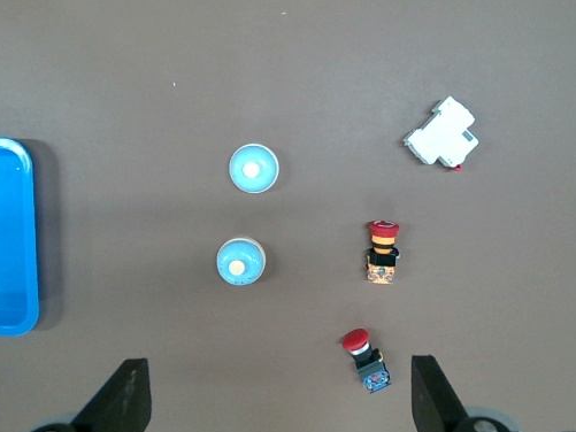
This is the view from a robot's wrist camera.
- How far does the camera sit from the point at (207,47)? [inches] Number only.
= 22.3
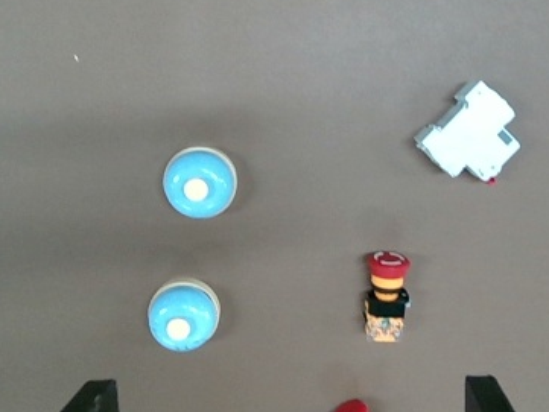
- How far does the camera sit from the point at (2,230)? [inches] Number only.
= 21.8
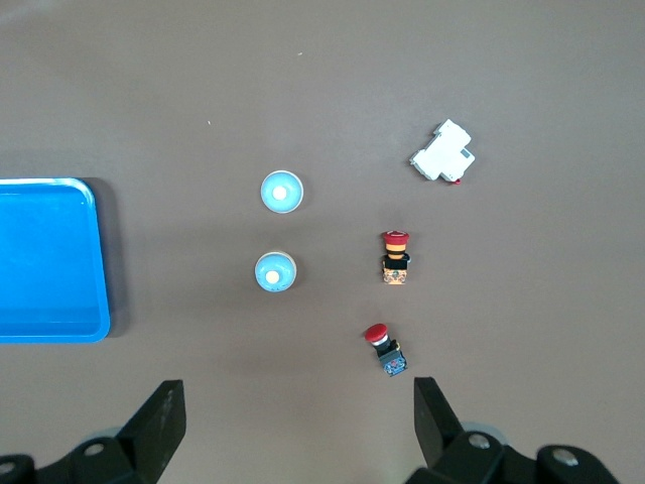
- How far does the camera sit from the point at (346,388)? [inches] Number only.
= 25.7
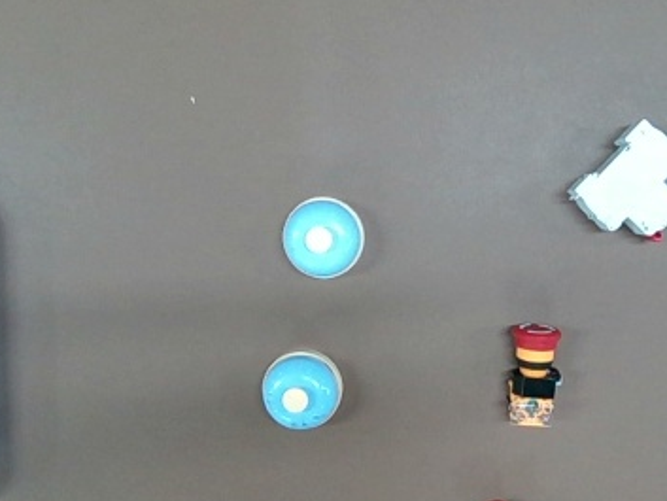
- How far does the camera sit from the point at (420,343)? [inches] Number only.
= 23.2
